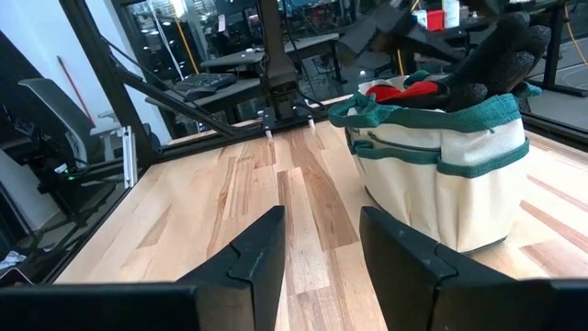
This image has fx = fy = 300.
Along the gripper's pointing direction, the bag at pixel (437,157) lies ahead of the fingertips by 0.13m.
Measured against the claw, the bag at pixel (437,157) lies right.
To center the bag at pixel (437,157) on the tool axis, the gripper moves 0.10m right and 0.02m down.
